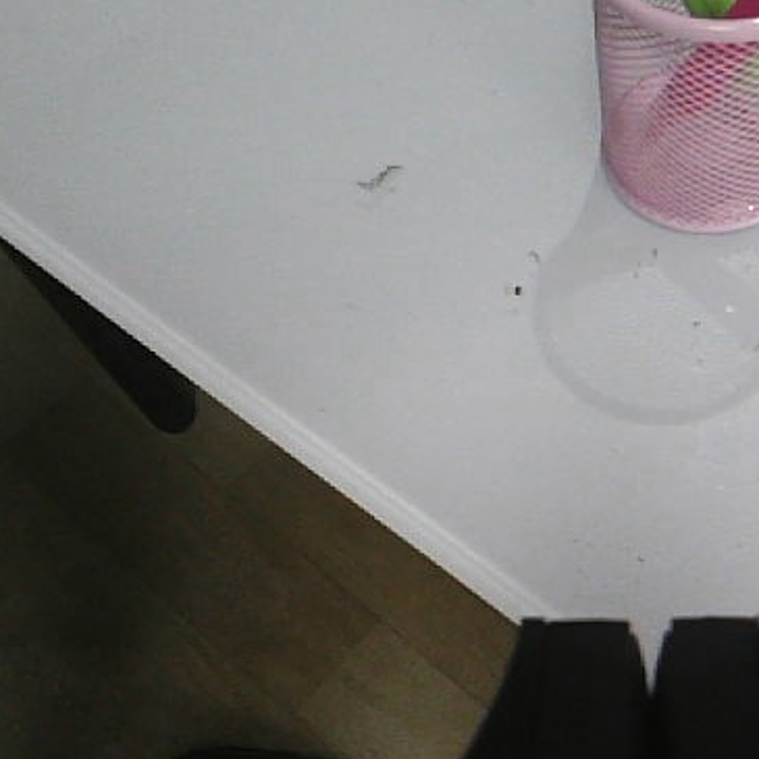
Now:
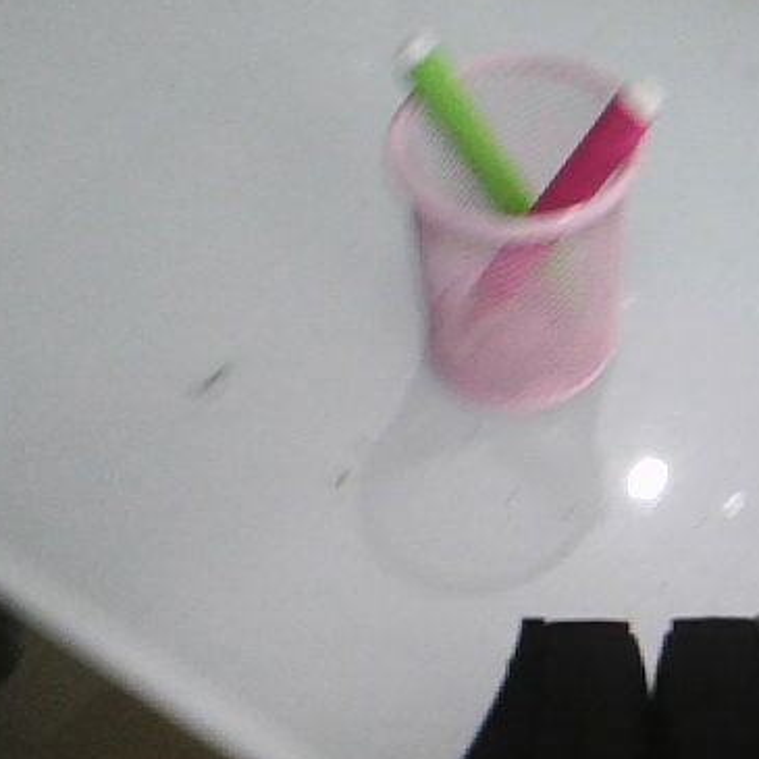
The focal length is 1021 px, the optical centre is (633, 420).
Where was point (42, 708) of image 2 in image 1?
[222, 454]
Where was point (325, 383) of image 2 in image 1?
[497, 187]
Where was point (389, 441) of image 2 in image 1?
[564, 257]
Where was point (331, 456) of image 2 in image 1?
[503, 270]
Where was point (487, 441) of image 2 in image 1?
[668, 263]
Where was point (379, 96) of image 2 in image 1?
out of view
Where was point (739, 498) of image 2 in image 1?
out of view
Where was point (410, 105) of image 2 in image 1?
out of view
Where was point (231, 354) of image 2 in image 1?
[400, 148]
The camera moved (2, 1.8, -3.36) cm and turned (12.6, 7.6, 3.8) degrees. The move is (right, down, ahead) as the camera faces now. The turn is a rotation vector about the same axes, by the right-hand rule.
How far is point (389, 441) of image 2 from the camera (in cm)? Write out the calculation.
Match in image 1: (564, 257)
Lens distortion: small
Corrected for the turn = (564, 257) rotated by (-12.6, -7.6, -3.8) degrees = (424, 492)
Parallax in y = 492 - 441 = 51 px
Pixels from centre = 492 - 420 = 72 px
Depth = (focal length * move down - pixels from centre * move ahead) / parallax = (1021 * 1.8 - 72 * (-3.36)) / 51 = (1837.8 - (-241.92)) / 51 = 2079.72 / 51 = 40.8 cm
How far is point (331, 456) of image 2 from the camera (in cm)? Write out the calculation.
Match in image 1: (503, 270)
Lens distortion: small
Corrected for the turn = (503, 270) rotated by (-12.6, -7.6, -3.8) degrees = (361, 509)
Parallax in y = 509 - 456 = 53 px
Pixels from centre = 509 - 420 = 89 px
Depth = (focal length * move down - pixels from centre * move ahead) / parallax = (1021 * 1.8 - 89 * (-3.36)) / 53 = (1837.8 - (-299.04)) / 53 = 2136.84 / 53 = 40.3 cm
